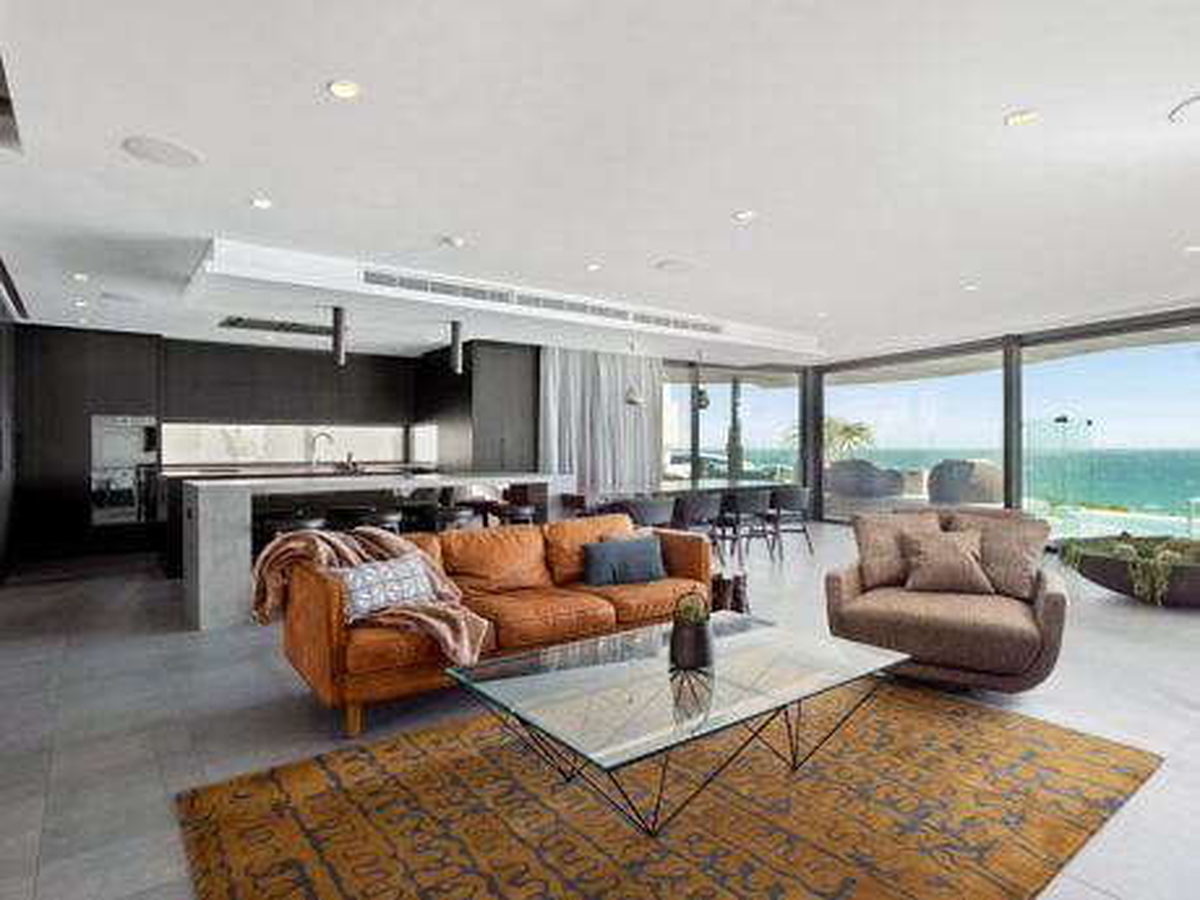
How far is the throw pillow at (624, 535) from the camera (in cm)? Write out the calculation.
Edges: (600, 540), (654, 530)
Actual size ≈ 34.9 cm
Size in the image = √((654 − 600)² + (540 − 530)²) = 55 px
Focal length ≈ 690 px
Distance from the camera = focal length × actual size ÷ size in the image = 690 × 34.9 ÷ 55 = 437.8 cm
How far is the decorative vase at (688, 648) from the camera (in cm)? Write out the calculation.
Edges: (690, 621), (690, 671)
Actual size ≈ 19.1 cm
Size in the image = 671 − 621 = 50 px
Distance from the camera = focal length × actual size ÷ size in the image = 690 × 19.1 ÷ 50 = 263.6 cm
